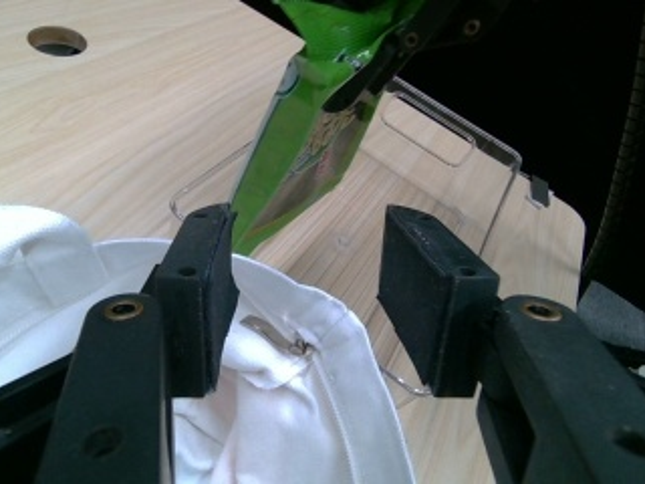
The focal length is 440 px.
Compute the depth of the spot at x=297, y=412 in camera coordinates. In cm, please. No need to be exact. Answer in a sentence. From where the picture was taken, the spot at x=297, y=412 is about 19 centimetres away.
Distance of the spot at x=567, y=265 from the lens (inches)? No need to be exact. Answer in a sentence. The depth of the spot at x=567, y=265 is 18 inches.
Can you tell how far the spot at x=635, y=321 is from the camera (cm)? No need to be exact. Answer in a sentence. Relative to the camera, the spot at x=635, y=321 sits at a depth of 135 centimetres.
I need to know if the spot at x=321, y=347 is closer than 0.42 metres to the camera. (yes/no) yes
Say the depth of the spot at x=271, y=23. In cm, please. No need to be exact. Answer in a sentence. The z-distance from the camera to the spot at x=271, y=23 is 54 centimetres.
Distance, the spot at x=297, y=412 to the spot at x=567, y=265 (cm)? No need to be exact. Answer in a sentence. From the spot at x=297, y=412 to the spot at x=567, y=265 it is 36 centimetres.
